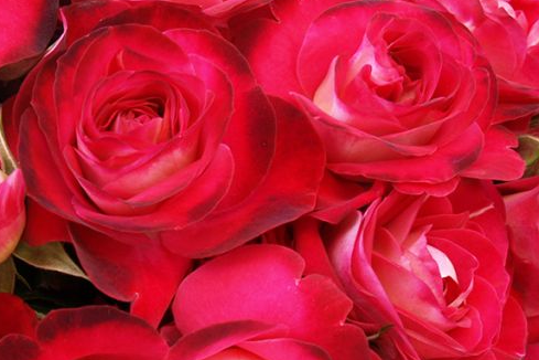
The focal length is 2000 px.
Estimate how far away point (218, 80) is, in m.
0.534
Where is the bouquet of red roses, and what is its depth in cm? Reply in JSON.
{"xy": [142, 235], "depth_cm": 53.9}
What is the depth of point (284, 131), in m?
0.544
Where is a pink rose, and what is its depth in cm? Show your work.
Location: (157, 150)
Endpoints: (32, 73), (277, 224)
Span in pixels = √((277 - 32)² + (224 - 73)²) = 288 px
True span ≈ 7.6 cm
Distance from the camera = focal length · true span / span in pixels = 2000 · 7.6 / 288 = 52.8 cm
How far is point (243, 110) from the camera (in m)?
0.535
